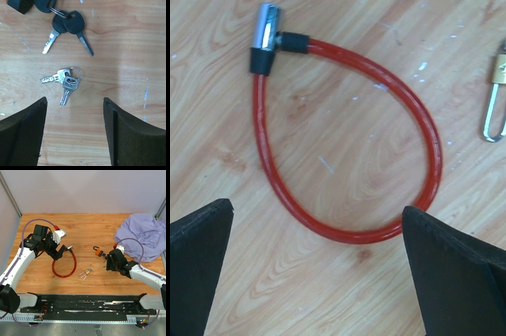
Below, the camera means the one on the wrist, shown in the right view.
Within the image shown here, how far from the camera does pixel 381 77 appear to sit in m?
0.286

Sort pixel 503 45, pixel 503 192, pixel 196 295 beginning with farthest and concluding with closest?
pixel 503 192 → pixel 503 45 → pixel 196 295

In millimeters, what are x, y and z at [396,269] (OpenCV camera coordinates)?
(62, 108, 326)

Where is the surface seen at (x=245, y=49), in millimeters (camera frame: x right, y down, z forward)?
(-90, -115, 288)

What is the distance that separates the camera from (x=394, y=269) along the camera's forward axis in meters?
0.326

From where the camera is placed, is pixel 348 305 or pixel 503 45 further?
pixel 348 305

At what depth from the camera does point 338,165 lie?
0.307m

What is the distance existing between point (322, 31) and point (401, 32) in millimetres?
74

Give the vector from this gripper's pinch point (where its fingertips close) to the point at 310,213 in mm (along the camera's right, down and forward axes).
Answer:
(-17, 28, 166)

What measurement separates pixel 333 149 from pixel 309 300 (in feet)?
0.551

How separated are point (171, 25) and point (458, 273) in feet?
1.062

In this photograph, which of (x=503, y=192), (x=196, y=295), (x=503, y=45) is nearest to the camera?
(x=196, y=295)

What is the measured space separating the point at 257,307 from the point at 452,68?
32.2 centimetres

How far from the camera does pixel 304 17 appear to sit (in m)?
0.285

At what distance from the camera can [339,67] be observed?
29.3 centimetres

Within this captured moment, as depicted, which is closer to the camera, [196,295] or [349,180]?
[196,295]

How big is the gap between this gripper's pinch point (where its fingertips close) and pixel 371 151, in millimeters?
168

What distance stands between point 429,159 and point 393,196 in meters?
0.051

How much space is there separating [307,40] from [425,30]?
11.2 centimetres

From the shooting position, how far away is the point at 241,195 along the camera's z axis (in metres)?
0.310

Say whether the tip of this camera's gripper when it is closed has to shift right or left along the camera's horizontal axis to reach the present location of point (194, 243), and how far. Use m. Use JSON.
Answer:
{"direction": "left", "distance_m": 0.039}

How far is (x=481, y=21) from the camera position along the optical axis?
290 millimetres

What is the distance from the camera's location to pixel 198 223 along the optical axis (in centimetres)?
10.7

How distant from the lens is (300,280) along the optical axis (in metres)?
0.326

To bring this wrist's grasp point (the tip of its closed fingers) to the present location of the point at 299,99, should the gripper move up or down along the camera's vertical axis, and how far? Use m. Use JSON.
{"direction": "up", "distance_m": 0.087}

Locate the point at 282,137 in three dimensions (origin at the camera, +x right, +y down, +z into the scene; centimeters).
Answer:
(-5.6, -3.1, 30.2)
